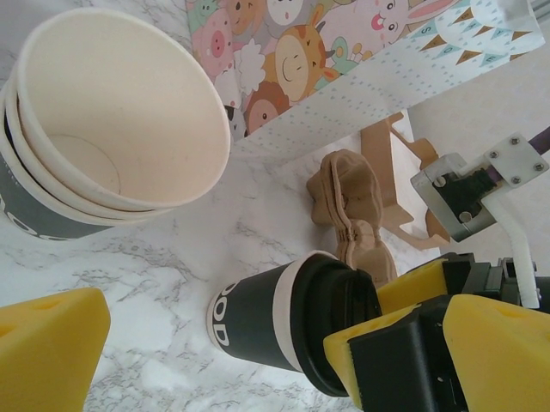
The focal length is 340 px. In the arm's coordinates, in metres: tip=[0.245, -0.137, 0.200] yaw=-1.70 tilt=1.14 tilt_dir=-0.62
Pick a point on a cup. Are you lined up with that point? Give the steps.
Cup: pixel (271, 318)
Going straight down, the gripper lands at: (72, 329)
Error right in the image ≈ 0.094 m
Error up in the image ≈ 0.009 m
Image right, in the arm's axes = (cos(yaw), sin(yaw)) = (cos(-1.70), sin(-1.70)) = (-0.129, -0.992)
Image up, in the arm's axes = (-sin(yaw), cos(yaw)) = (0.992, -0.129)
Move = error right × image right + error up × image up = 0.094 × (-0.129, -0.992) + 0.009 × (0.992, -0.129) = (-0.003, -0.094) m
Goal = tip + move = (0.245, -0.137) + (-0.003, -0.094) = (0.242, -0.231) m
Distance to move = √((-0.003)² + (-0.094)²) = 0.094 m
Lined up (within 0.02 m)? 0.094 ≥ 0.02, so no
